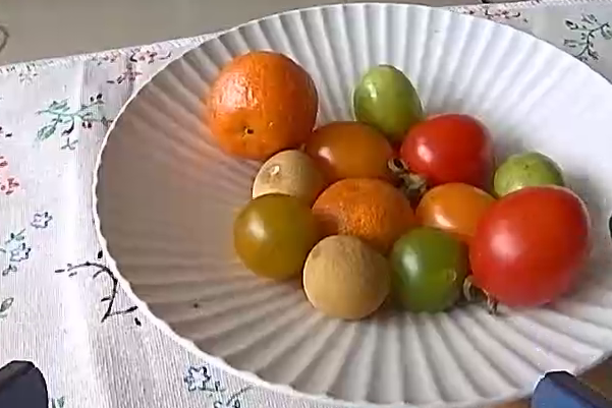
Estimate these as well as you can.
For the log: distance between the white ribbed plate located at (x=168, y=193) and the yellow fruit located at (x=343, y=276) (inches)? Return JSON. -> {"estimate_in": 3.0}
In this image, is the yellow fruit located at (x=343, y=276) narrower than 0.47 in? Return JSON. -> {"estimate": false}
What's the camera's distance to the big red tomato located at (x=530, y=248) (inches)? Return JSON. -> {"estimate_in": 8.5}
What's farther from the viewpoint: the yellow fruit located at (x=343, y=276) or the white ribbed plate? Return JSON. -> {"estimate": "white ribbed plate"}
